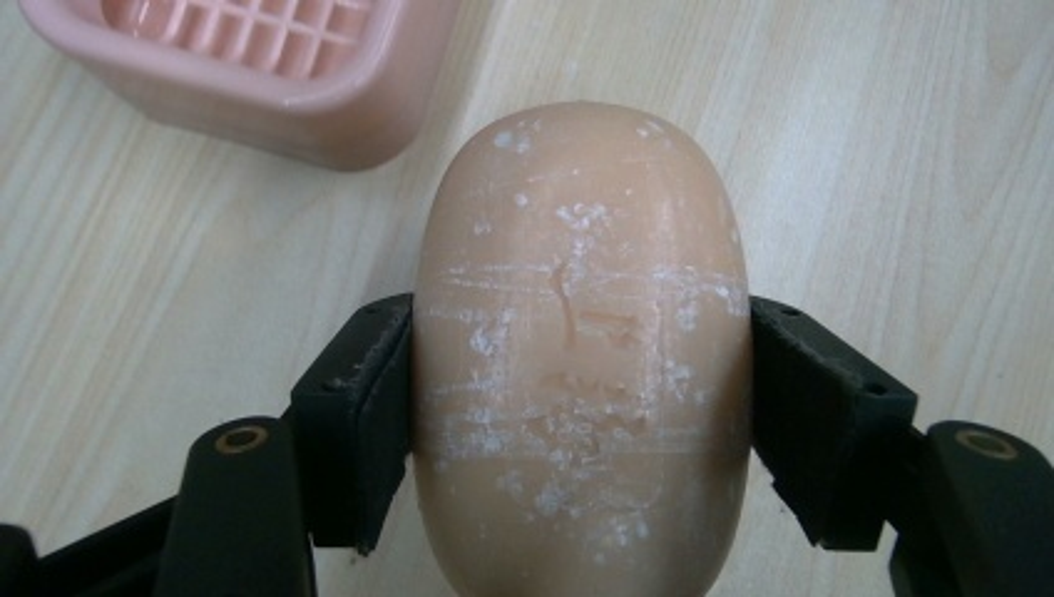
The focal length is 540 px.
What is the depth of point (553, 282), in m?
0.076
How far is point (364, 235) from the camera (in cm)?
14.3
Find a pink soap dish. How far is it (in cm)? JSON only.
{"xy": [297, 78], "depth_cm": 11.7}
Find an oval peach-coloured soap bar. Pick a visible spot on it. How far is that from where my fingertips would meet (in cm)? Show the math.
Where the fingertips would meet: pixel (573, 334), depth ≈ 11.4 cm
Oval peach-coloured soap bar: pixel (582, 307), depth ≈ 7.5 cm
Ahead = object depth - fingertip depth = 7.5 - 11.4 = -3.9 cm
Right of the fingertips ≈ -0.2 cm
Down from the fingertips ≈ -0.6 cm
Total distance = √(ahead² + right² + down²) = √((-3.9)² + (-0.2)² + (-0.6)²) = 4.0 cm
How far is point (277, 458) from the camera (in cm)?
6.2
